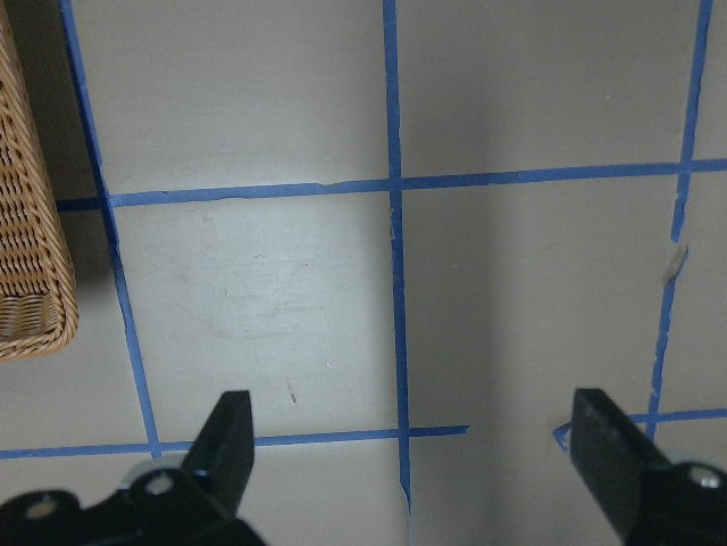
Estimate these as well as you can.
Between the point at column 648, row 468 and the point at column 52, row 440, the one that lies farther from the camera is the point at column 52, row 440.
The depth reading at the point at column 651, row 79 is 416 mm.
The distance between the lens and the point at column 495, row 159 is 433 mm.
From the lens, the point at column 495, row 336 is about 482 mm away.
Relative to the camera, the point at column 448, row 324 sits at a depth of 478 mm.
